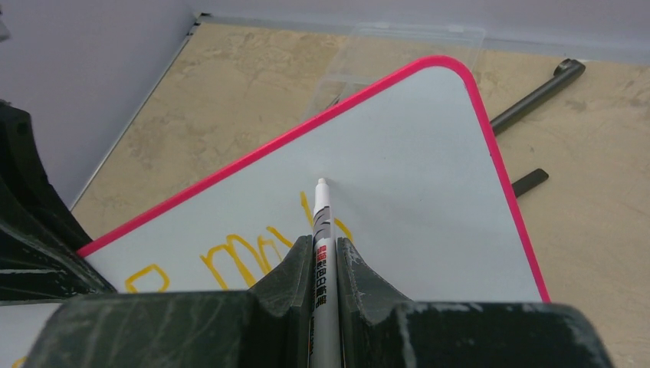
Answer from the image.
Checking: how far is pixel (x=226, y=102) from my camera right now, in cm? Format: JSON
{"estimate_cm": 58.3}
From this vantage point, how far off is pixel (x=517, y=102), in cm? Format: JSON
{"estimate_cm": 39.5}
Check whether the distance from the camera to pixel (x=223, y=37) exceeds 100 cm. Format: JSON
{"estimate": false}
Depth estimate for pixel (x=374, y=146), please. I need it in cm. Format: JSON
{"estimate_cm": 19.0}
